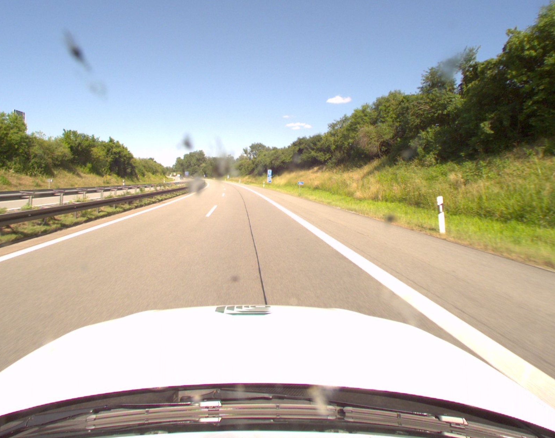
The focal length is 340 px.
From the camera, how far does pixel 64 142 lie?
159 ft

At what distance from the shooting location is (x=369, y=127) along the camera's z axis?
3317 centimetres

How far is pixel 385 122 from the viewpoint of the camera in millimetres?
32742

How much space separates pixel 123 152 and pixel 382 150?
5377cm

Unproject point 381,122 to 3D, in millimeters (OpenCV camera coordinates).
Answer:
(9025, -8580, 30596)

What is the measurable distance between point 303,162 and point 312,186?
27726mm

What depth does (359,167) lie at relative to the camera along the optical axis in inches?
1253

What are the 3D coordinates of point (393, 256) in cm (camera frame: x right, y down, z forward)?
(211, 66, 682)

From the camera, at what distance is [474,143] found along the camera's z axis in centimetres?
1838

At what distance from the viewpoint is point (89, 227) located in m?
11.1

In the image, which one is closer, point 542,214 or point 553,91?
point 542,214

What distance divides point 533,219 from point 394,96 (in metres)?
25.2

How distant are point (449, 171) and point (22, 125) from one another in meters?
44.5

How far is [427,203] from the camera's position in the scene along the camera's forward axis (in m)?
17.2

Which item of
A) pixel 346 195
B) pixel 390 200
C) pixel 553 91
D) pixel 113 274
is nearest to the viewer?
pixel 113 274

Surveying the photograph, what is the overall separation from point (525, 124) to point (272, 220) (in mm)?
14312

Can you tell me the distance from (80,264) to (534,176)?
1427 centimetres

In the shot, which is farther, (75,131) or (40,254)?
(75,131)

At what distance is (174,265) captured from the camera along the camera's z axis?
617 cm

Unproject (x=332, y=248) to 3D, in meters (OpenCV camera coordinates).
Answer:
(1.12, 0.59, 7.54)

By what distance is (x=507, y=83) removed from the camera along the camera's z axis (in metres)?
17.5

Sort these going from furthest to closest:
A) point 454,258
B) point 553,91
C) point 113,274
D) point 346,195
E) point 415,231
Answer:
point 346,195 > point 553,91 > point 415,231 > point 454,258 > point 113,274
